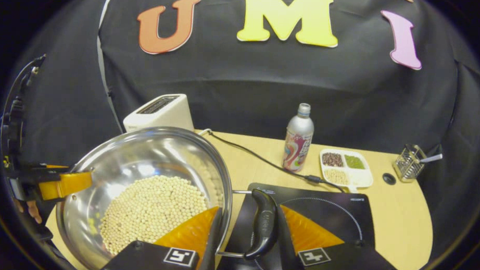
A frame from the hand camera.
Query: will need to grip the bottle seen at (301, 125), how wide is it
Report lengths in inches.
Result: 2.5 inches.
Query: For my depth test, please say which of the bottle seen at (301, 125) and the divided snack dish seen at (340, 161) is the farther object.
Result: The divided snack dish.
